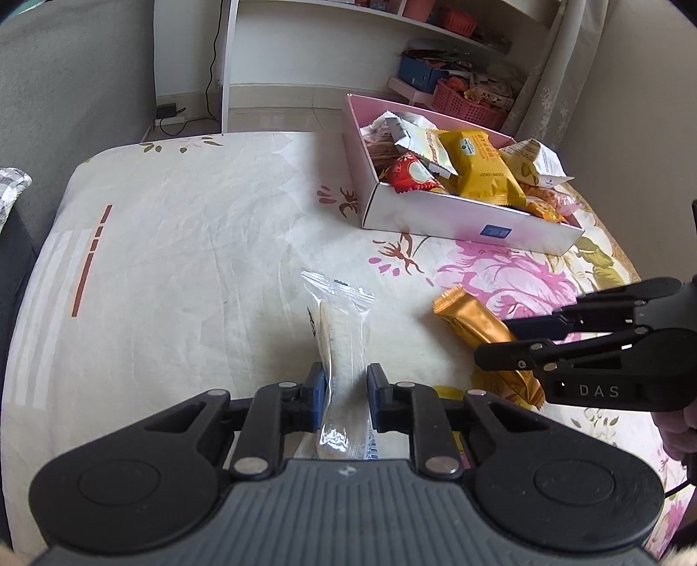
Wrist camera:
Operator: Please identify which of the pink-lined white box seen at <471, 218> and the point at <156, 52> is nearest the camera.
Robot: The pink-lined white box seen at <471, 218>.
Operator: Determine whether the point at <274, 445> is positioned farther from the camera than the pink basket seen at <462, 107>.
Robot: No.
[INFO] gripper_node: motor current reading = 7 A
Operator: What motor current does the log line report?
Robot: 7 A
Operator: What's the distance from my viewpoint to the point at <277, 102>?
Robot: Close to 1038 millimetres.
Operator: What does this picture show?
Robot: A black gripper holds a clear-wrapped item over a flower-patterned surface, with a second gripper and an open box of packets nearby.
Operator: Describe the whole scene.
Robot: Two black grippers are at work over a pale surface with a floral pattern, one around a clear packet and the other at a gold-wrapped item. An open box with a pink inside holds a mix of colourful packets. Behind it are shelves with baskets and other items, and a grey curtain hangs to the right.
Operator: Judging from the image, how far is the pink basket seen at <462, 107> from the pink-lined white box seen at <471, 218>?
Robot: They're about 819 millimetres apart.
